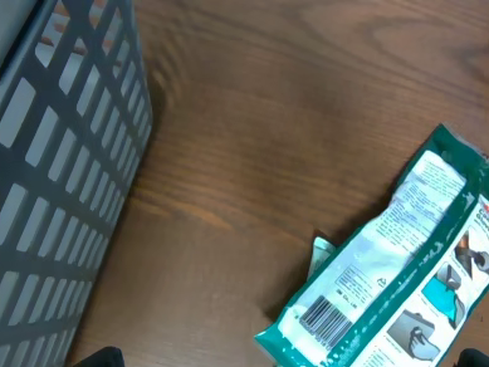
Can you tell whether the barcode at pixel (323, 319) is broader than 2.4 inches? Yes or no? No.
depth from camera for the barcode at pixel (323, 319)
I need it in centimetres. 34.5 centimetres.
